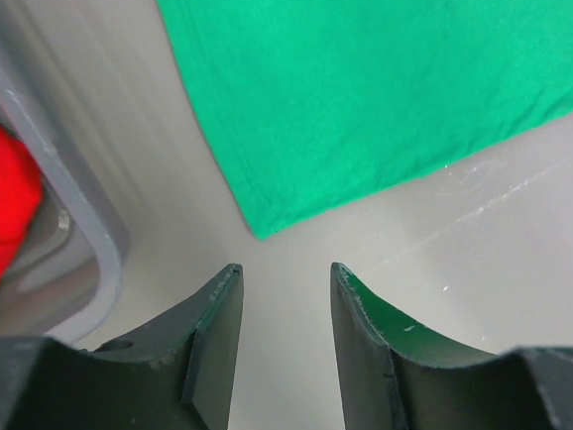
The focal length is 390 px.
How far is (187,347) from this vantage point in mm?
74

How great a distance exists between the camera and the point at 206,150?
11.28 inches

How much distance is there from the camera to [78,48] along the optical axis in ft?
0.92

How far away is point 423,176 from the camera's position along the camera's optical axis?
0.29 metres

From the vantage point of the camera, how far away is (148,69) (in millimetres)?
280

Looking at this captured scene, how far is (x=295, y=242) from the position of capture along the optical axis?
294 millimetres

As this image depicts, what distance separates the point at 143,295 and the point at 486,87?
0.30 meters

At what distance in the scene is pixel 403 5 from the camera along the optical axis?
271 millimetres

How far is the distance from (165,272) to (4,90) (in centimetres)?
15.8

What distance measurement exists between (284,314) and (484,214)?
170 mm

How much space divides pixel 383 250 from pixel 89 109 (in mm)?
243

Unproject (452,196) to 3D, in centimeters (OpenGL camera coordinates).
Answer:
(12.3, 1.4, -28.9)

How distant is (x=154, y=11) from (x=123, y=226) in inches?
6.22

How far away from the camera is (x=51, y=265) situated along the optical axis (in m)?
0.29

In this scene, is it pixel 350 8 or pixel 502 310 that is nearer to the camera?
pixel 350 8

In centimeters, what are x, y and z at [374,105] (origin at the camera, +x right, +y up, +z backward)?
(6.3, 7.9, -28.0)

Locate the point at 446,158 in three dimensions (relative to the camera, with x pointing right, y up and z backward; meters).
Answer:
(0.117, 0.041, -0.283)

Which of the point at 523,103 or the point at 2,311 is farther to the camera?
the point at 2,311

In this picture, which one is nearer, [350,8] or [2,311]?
[350,8]

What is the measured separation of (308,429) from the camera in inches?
12.35

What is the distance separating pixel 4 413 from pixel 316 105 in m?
0.27
